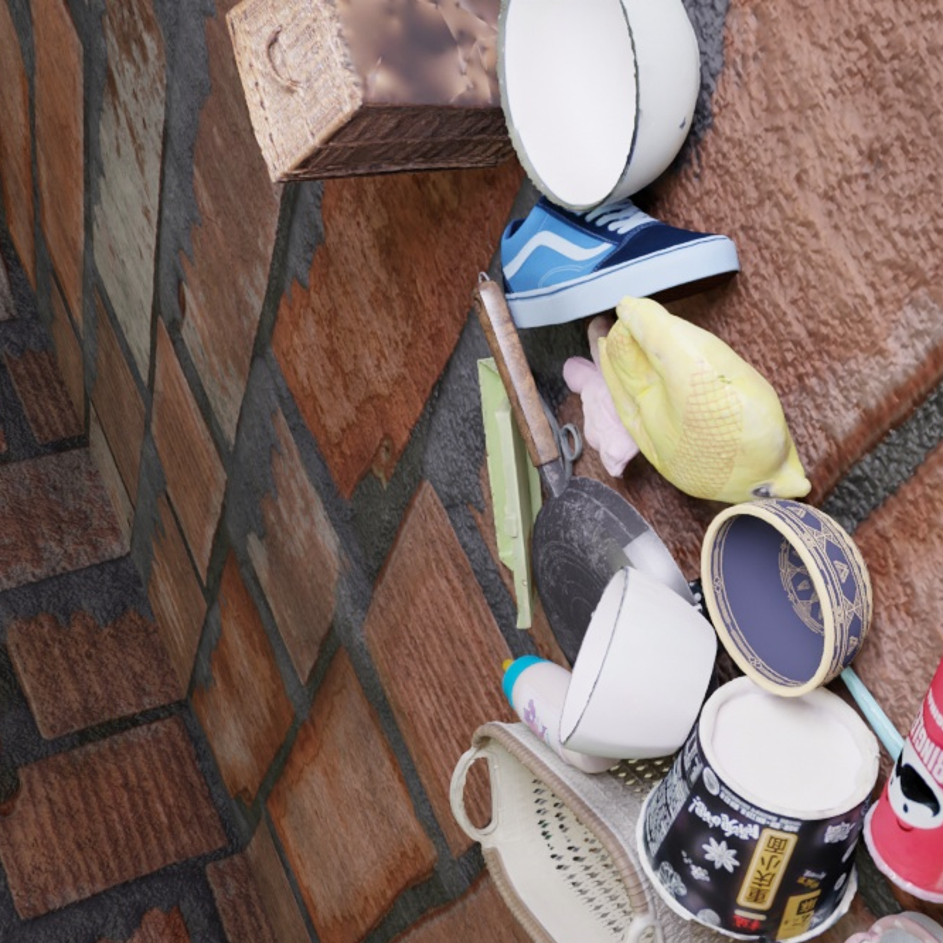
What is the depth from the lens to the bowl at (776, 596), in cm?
74.6
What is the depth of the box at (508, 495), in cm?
103.9
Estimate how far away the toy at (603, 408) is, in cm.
88.8
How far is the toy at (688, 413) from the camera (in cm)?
76.1
